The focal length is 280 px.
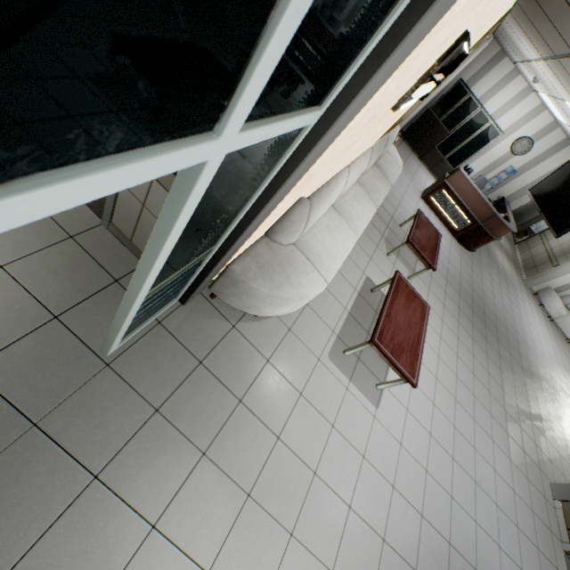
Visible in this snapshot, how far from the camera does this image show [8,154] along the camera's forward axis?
36cm

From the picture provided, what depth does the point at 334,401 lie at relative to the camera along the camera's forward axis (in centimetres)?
320

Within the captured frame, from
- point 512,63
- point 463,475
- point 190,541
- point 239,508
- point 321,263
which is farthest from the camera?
point 512,63

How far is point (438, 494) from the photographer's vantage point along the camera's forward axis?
349cm

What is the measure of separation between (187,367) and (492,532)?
460cm

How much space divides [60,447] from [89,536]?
54 centimetres

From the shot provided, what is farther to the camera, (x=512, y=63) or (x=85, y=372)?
(x=512, y=63)

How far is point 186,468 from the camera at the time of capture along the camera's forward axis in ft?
6.93

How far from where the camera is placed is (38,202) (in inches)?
16.6

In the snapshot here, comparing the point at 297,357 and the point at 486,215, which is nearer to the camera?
the point at 297,357

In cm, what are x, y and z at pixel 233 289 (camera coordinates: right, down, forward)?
(-46, 4, 256)

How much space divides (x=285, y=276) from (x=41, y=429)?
79.8 inches

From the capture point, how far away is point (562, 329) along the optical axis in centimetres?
1096

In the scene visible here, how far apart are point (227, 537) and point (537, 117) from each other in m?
12.7

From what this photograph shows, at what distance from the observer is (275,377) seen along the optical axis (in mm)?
2896

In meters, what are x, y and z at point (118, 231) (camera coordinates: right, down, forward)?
(-1.47, -0.48, 2.52)

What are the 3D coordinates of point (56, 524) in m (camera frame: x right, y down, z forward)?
(-1.31, 1.37, 1.63)

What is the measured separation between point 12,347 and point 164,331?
95 cm

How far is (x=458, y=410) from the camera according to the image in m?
4.58

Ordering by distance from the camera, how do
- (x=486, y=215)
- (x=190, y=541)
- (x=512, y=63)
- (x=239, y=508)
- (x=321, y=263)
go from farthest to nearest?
1. (x=512, y=63)
2. (x=486, y=215)
3. (x=321, y=263)
4. (x=239, y=508)
5. (x=190, y=541)

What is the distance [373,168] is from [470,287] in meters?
4.48

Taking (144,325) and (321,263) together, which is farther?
(321,263)

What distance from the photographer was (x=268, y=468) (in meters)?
2.46
